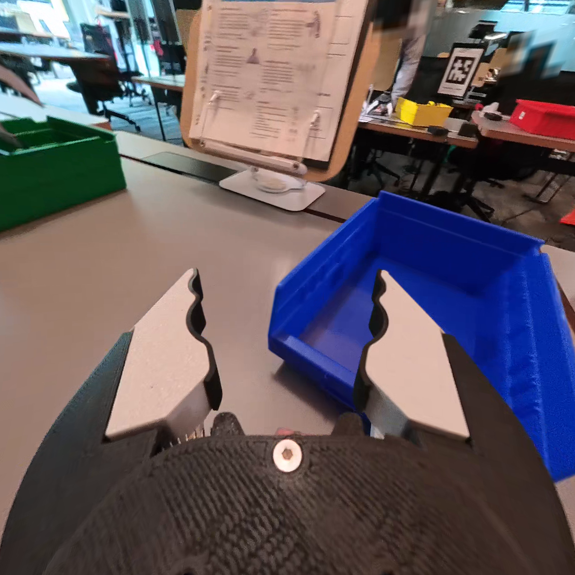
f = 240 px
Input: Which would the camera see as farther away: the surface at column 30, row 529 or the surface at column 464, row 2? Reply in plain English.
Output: Checking the surface at column 30, row 529 against the surface at column 464, row 2, the farther from the camera turns out to be the surface at column 464, row 2.
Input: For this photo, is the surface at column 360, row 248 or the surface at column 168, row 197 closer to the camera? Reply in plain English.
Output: In this photo, of the surface at column 360, row 248 and the surface at column 168, row 197, the one closer to the camera is the surface at column 360, row 248.
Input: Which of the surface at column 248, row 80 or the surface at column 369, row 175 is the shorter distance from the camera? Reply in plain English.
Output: Of the surface at column 248, row 80 and the surface at column 369, row 175, nearest the camera position is the surface at column 248, row 80.
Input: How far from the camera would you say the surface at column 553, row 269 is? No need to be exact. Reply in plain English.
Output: Looking through the camera, the surface at column 553, row 269 is about 45 cm away.
